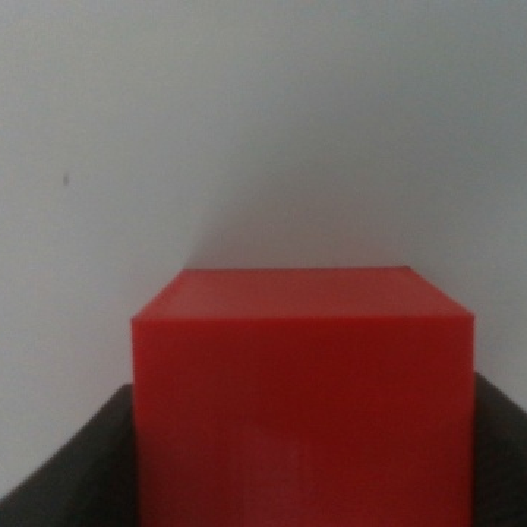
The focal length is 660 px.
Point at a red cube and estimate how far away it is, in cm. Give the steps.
Location: (303, 365)
Edge pixels: (135, 397), (473, 397)
Span in the image = 473 − 135 = 338 px
True span ≈ 5.2 cm
Depth = focal length × true span / span in the image = 660 × 5.2 / 338 = 10.2 cm
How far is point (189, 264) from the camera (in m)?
0.153
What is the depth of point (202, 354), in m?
0.097
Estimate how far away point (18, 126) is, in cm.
15.0
